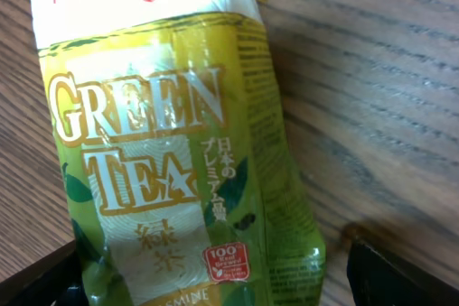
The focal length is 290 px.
What's the distance from the claw tips to the packet in centimetres? Reply in plain English.
From the end effector fingertips to the packet it is 3.0 centimetres.
